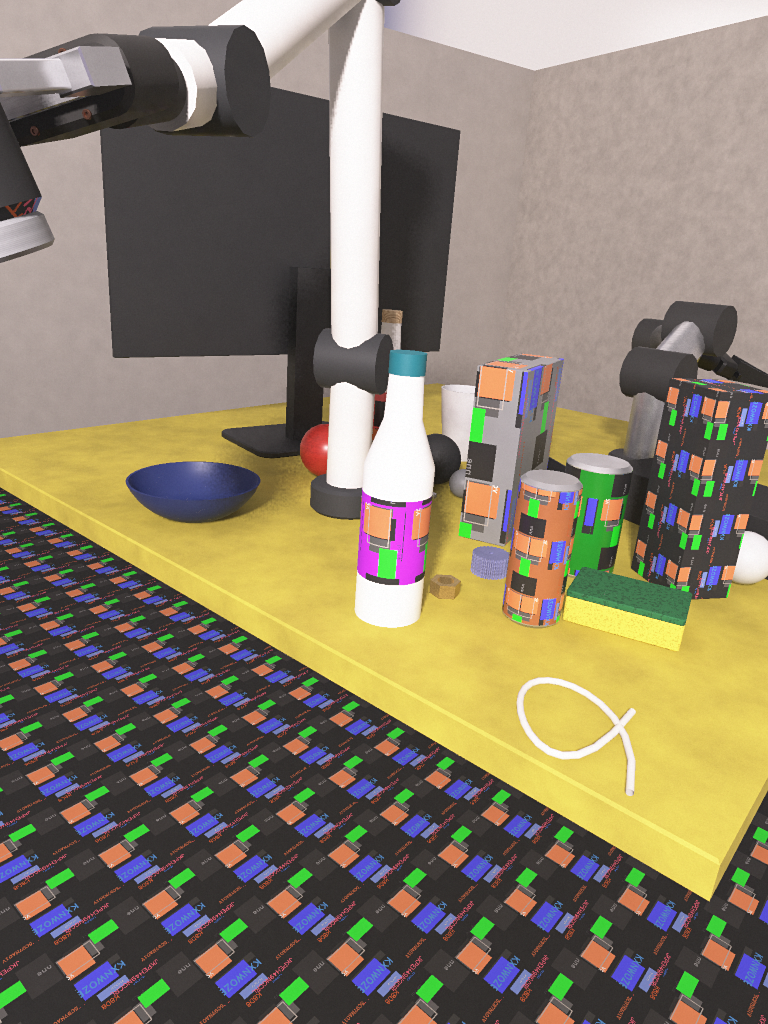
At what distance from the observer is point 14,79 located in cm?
29.1

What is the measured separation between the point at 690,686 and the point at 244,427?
872 millimetres

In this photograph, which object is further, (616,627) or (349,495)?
(349,495)

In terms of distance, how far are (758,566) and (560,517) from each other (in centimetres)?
27.7

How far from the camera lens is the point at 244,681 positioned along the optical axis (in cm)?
217.5

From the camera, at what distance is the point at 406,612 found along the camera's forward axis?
61.2 cm

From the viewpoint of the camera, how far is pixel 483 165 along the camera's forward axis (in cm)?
467.8

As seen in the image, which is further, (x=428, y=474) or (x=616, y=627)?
(x=616, y=627)

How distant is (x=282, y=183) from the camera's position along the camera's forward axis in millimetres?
1045

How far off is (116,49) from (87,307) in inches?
145.00

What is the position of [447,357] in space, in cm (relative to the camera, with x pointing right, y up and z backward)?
(45.1, 109.8, -502.0)

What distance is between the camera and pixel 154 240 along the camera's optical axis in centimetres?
96.1

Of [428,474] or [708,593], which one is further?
[708,593]

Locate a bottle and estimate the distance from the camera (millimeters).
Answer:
[396,502], 574 millimeters

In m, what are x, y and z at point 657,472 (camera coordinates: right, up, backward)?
(0.281, 0.041, -0.726)

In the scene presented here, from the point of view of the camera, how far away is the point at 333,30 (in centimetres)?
67.3

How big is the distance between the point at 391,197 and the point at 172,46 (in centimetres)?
76.0

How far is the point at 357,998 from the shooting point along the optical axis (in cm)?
126.7
